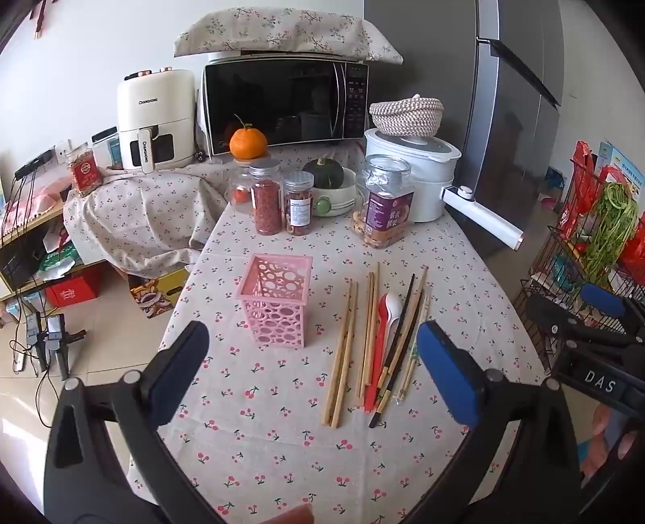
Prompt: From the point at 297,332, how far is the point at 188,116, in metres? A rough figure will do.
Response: 0.63

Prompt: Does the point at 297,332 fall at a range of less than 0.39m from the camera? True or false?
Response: True.

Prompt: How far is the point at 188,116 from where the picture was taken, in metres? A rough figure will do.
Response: 0.55

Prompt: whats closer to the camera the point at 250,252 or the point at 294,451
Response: point at 294,451

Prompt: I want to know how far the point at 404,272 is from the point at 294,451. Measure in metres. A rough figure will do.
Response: 0.34

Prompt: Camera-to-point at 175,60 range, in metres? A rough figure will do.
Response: 0.49

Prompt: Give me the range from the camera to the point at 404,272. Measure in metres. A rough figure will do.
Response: 0.43

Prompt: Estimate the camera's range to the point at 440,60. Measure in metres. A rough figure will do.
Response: 0.48

